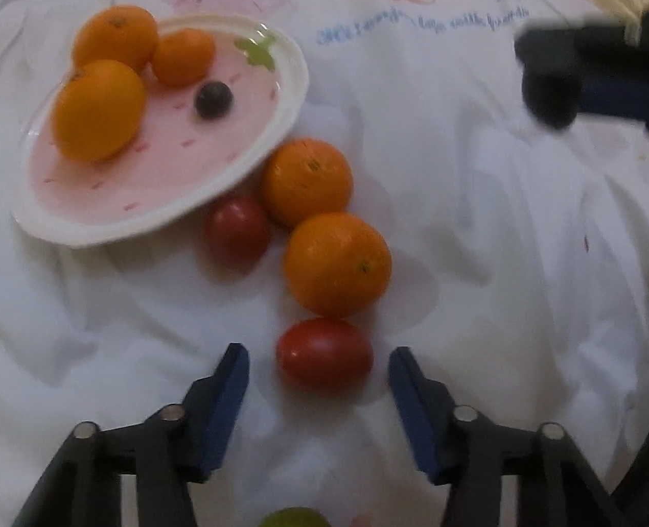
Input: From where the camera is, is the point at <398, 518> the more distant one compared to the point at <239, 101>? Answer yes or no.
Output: No.
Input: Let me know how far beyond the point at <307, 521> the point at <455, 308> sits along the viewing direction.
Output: 4.2 cm.
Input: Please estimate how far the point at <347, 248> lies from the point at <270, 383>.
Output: 6.2 cm.
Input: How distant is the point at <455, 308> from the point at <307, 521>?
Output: 11.0 cm.
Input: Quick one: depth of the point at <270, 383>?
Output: 12.0 cm.
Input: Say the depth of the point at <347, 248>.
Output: 11.5 cm.
